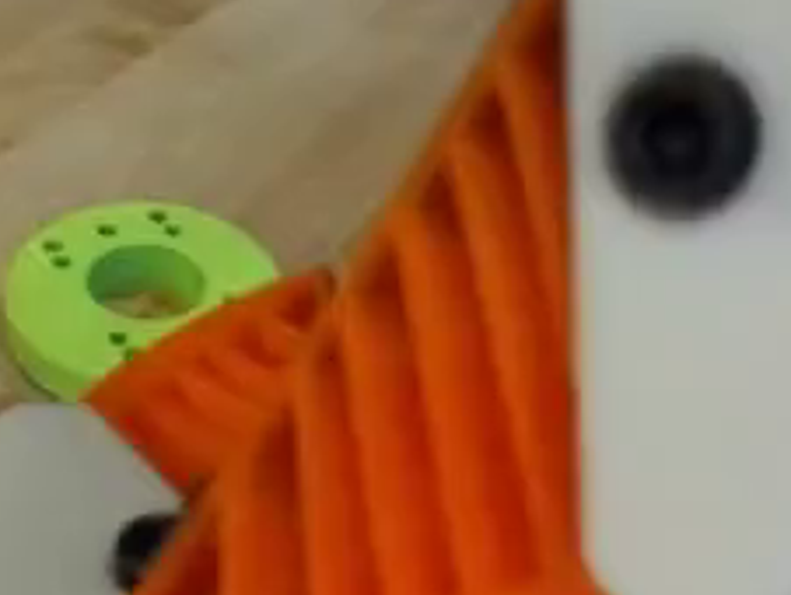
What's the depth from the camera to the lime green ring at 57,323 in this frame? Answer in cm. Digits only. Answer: 38.5
